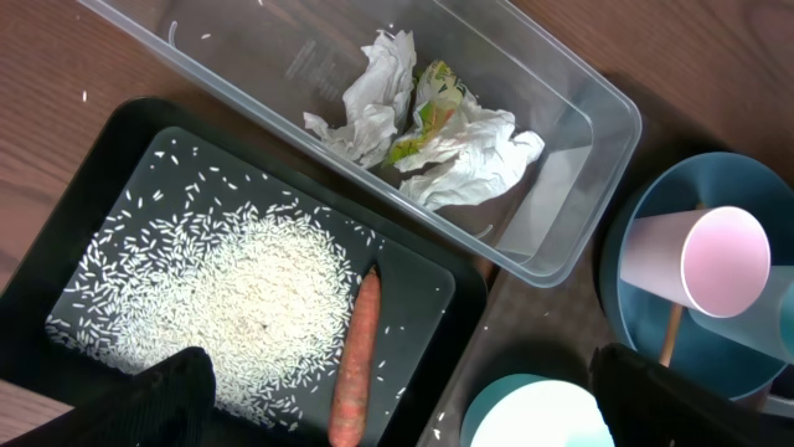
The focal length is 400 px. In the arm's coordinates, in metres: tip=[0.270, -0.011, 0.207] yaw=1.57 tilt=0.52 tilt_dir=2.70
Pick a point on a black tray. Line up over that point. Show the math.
Black tray: at (42, 366)
Where the gripper would land: (331, 271)
Offset right in the image ≈ -0.182 m
Offset up in the image ≈ -0.057 m
Image right, in the arm's axes = (cos(yaw), sin(yaw)) = (cos(1.57), sin(1.57)) = (0.001, 1.000)
Image up, in the arm's axes = (-sin(yaw), cos(yaw)) = (-1.000, 0.001)
Move = offset right × image right + offset up × image up = -0.182 × (0.001, 1.000) + (-0.057) × (-1.000, 0.001) = (0.057, -0.182) m
Target = tip + move = (0.270, -0.011) + (0.057, -0.182) = (0.327, -0.193) m
Length of the move = √(0.057² + (-0.182)²) = 0.191 m
Already lined up (within 0.02 m)? 0.191 ≥ 0.02, so no
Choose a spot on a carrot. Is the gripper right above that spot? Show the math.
Carrot: at (351, 392)
Where the gripper would land: (331, 271)
Offset right in the image ≈ 0.013 m
Offset up in the image ≈ -0.084 m
Image right, in the arm's axes = (cos(yaw), sin(yaw)) = (cos(1.57), sin(1.57)) = (0.001, 1.000)
Image up, in the arm's axes = (-sin(yaw), cos(yaw)) = (-1.000, 0.001)
Move = offset right × image right + offset up × image up = 0.013 × (0.001, 1.000) + (-0.084) × (-1.000, 0.001) = (0.084, 0.013) m
Target = tip + move = (0.270, -0.011) + (0.084, 0.013) = (0.354, 0.002) m
Length of the move = √(0.084² + 0.013²) = 0.085 m
Lined up (within 0.02 m)? 0.085 ≥ 0.02, so no
